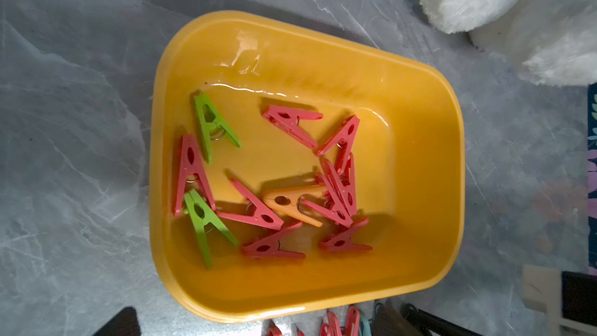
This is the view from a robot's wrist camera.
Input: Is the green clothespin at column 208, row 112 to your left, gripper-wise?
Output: Yep.
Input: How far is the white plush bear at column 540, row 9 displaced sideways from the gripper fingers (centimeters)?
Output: Right: 26.3 cm.
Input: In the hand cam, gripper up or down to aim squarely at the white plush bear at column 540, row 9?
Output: Up.
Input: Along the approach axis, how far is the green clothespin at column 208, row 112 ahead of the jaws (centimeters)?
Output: 13.4 cm.
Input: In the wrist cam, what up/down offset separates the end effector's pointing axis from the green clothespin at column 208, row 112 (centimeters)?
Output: Up: 4.4 cm.
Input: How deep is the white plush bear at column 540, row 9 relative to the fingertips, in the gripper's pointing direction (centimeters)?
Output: 21.4 cm.
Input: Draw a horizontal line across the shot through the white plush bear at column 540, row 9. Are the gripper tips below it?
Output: Yep.
